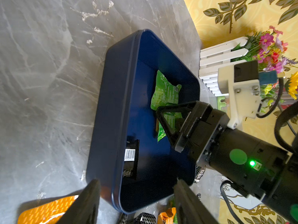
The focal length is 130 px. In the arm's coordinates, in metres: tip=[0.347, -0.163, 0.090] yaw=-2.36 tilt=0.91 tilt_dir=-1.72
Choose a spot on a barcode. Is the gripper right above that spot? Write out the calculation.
Barcode: pixel (130, 159)
Spot straight below the gripper: (81, 159)
Error right in the image: about 0.065 m
Error up in the image: about -0.011 m
Image right, in the arm's axes = (cos(yaw), sin(yaw)) = (cos(-2.36), sin(-2.36)) = (-0.710, -0.704)
Image up, in the arm's axes = (-sin(yaw), cos(yaw)) = (0.704, -0.710)
Move = error right * image right + error up * image up = 0.065 * (-0.710, -0.704) + (-0.011) * (0.704, -0.710) = (-0.054, -0.038) m
New position = tip + move = (0.347, -0.163) + (-0.054, -0.038) = (0.293, -0.201) m
Distance to move = sqrt((-0.054)^2 + (-0.038)^2) = 0.066 m
Lined up (within 0.02 m)? 0.066 >= 0.02, so no
